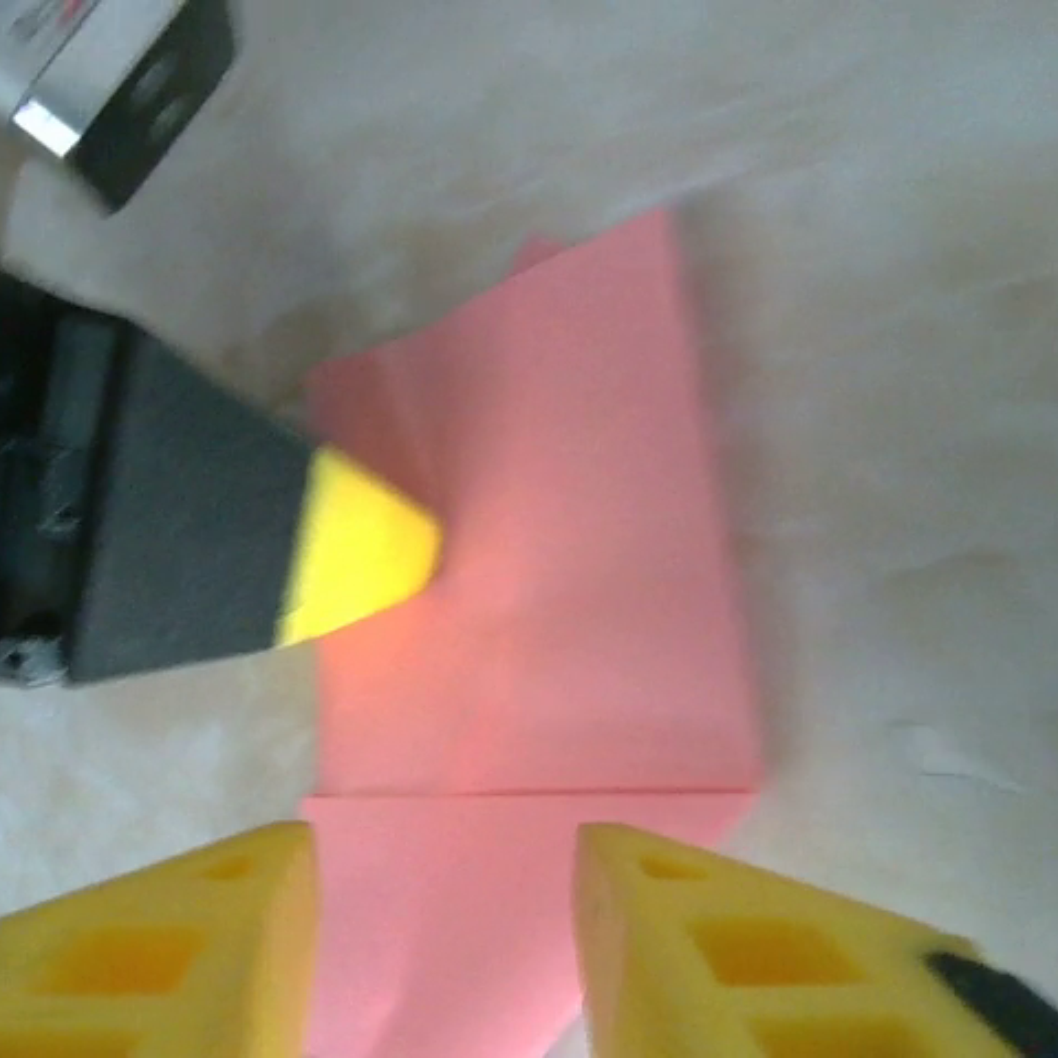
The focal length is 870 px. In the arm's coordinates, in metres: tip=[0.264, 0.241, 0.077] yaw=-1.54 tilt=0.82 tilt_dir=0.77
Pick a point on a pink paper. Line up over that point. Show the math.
Pink paper: at (563, 688)
Going straight down, the gripper lands at: (683, 780)
Offset right in the image ~ -0.023 m
Offset up in the image ~ 0.015 m
Image right, in the arm's axes = (cos(yaw), sin(yaw)) = (cos(-1.54), sin(-1.54)) = (0.031, -1.000)
Image up, in the arm's axes = (-sin(yaw), cos(yaw)) = (1.000, 0.031)
Move = offset right * image right + offset up * image up = -0.023 * (0.031, -1.000) + 0.015 * (1.000, 0.031) = (0.014, 0.023) m
Target = tip + move = (0.264, 0.241) + (0.014, 0.023) = (0.278, 0.264) m
Distance to move = sqrt(0.014**2 + 0.023**2) = 0.027 m
Lined up before the move (within 0.02 m)? 0.027 >= 0.02, so no
